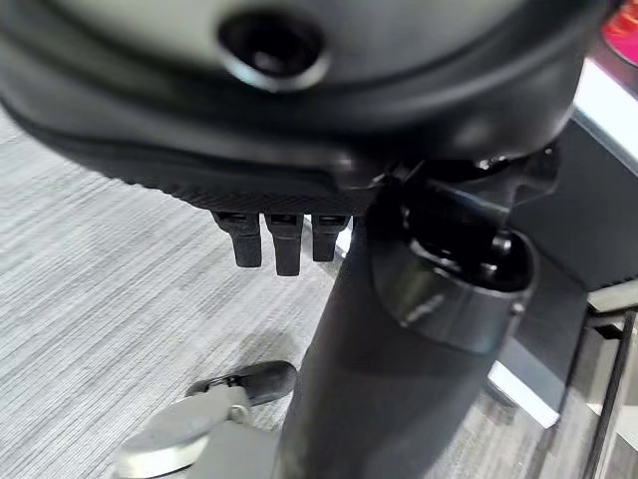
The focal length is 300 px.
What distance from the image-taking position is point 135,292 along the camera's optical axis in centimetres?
58.4

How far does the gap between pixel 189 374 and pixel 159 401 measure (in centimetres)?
6.3

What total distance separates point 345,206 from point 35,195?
0.791 m

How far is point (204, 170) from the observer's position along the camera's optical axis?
2.63 inches

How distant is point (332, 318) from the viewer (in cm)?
9.2

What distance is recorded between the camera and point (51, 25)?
43 millimetres

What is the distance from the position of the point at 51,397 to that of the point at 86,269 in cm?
22.4

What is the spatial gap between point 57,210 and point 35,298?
177mm

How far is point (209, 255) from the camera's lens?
25.13 inches

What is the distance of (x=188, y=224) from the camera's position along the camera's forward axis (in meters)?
0.648

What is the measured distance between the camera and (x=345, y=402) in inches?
3.50

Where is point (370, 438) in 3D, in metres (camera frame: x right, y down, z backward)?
(0.011, 0.055, -0.089)

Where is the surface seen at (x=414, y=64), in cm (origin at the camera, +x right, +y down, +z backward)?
(1.3, -3.1, -5.0)

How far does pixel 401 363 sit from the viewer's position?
0.077 meters

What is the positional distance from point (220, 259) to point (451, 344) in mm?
629

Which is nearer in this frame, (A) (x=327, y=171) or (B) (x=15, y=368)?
(A) (x=327, y=171)

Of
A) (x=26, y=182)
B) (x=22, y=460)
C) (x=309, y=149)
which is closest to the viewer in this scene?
(x=309, y=149)

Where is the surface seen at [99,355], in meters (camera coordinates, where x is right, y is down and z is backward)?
(-0.417, 0.186, -0.540)

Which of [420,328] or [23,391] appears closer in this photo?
[420,328]

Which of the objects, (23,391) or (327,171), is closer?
(327,171)

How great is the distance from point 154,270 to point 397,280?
64.9 centimetres

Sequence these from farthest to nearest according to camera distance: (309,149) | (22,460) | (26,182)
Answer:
(26,182) → (22,460) → (309,149)

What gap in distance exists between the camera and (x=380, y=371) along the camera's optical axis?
0.263 feet
